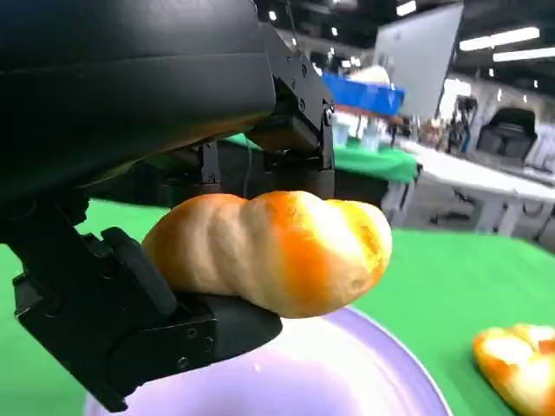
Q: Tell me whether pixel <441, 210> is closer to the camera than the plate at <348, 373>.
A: No.
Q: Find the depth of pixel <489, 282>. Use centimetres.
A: Approx. 43.0 centimetres.
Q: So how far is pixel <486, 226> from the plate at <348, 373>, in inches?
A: Approx. 40.8 inches.
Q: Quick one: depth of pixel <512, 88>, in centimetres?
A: Approx. 393.5 centimetres.
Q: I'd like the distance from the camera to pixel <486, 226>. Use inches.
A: Approx. 42.2 inches.
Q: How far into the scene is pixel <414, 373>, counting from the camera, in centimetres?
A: Approx. 21.9 centimetres.
